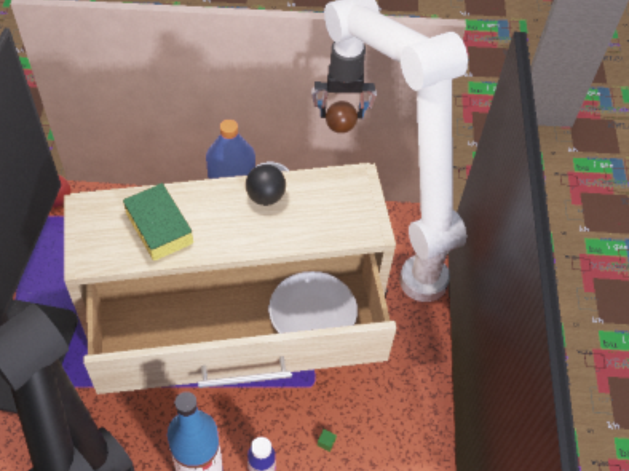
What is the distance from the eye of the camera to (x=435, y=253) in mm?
1465

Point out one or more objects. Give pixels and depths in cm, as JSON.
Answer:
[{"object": "ball", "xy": [340, 117], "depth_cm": 169.9}, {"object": "bowl", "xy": [312, 304], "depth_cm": 139.9}, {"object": "bottle", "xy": [195, 447], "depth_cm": 119.4}]

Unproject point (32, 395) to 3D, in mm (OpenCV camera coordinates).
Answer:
(-373, 211, 1063)

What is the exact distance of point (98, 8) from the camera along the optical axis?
5.672ft

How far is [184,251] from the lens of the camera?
129.8 cm

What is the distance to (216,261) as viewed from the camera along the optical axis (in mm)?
1291

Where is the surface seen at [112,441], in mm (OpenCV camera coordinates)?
(-317, 323, 1267)

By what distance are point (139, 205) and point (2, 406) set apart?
0.459 meters

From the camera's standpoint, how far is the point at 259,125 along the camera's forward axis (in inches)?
78.48

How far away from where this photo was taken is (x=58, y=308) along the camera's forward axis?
1.536 m

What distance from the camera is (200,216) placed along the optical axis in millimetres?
1340

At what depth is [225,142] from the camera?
1.429m

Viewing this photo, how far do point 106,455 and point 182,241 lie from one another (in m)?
0.354

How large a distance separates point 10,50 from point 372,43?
58.7cm
